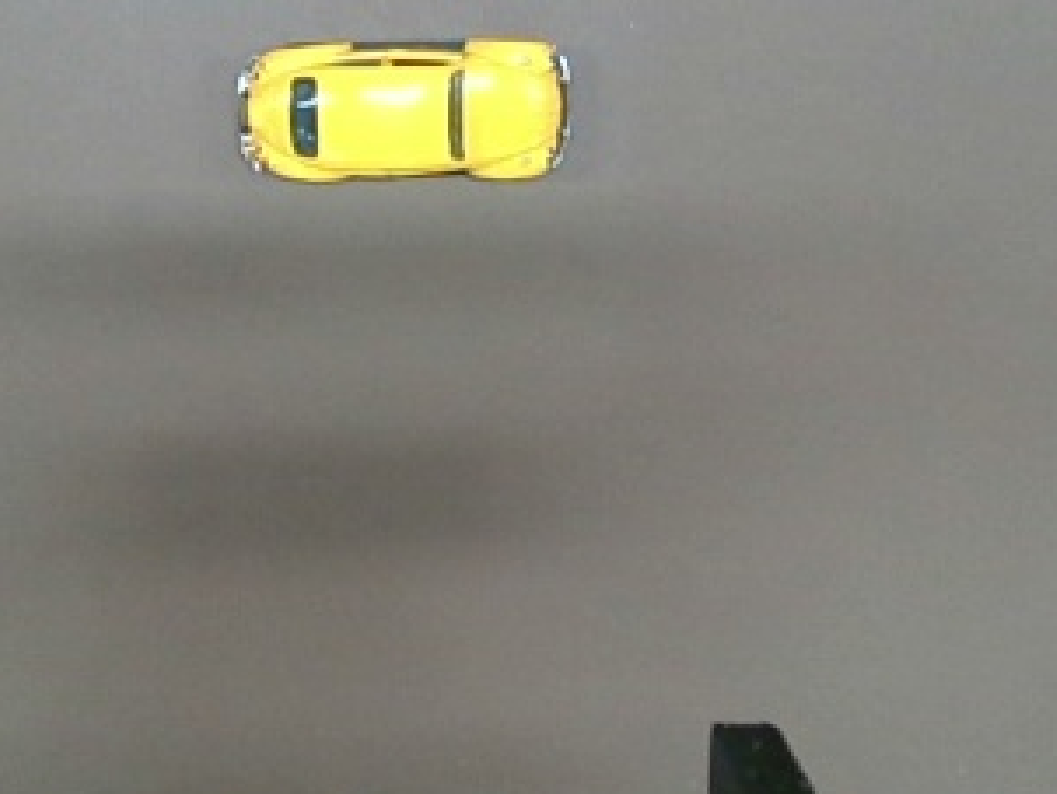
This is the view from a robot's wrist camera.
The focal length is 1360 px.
1. I'd like the distance from the camera to the yellow beetle car.
A. 74.3 cm B. 43.4 cm
B.
2. Could you tell me whether the yellow beetle car would fit into a gap 2 cm wide?
A. No B. Yes
A.
3. Can you estimate how long the yellow beetle car is?
A. 10.8 cm B. 18.9 cm
A.
